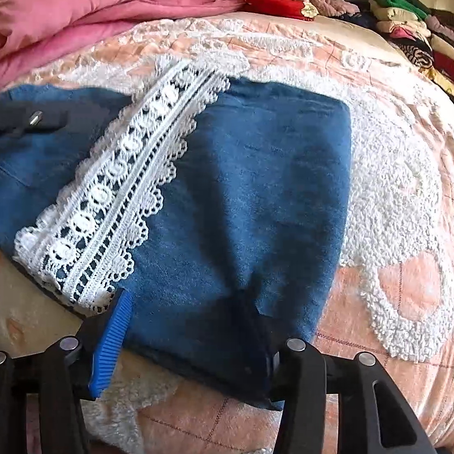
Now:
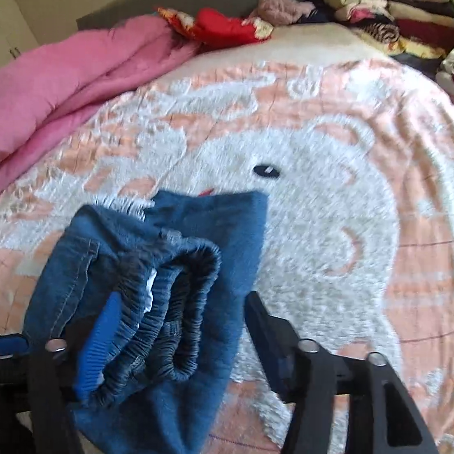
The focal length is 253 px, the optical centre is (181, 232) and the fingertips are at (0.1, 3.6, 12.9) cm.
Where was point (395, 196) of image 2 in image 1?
[436, 160]
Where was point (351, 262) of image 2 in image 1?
[415, 188]
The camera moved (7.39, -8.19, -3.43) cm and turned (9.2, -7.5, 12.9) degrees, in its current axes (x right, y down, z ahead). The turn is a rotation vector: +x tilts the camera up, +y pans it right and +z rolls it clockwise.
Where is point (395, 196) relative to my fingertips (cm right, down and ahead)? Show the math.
Same point in image 1: (436, 160)
Lens distortion: too large to triangulate
Estimated depth ≈ 16.7 cm
Right of the camera ≈ 19.6 cm
Down from the camera ≈ -3.4 cm
Offset = (right, down, depth) - fingertips = (19.6, -3.4, 16.7) - (0.1, 3.6, 12.9) = (19.5, -7.0, 3.8) cm
Between the fingers? no
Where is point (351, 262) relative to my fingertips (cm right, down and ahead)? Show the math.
Same point in image 1: (415, 188)
Lens distortion: too large to triangulate
Estimated depth ≈ 15.4 cm
Right of the camera ≈ 12.5 cm
Down from the camera ≈ 2.2 cm
Offset = (right, down, depth) - fingertips = (12.5, 2.2, 15.4) - (0.1, 3.6, 12.9) = (12.4, -1.4, 2.5) cm
Between the fingers? no
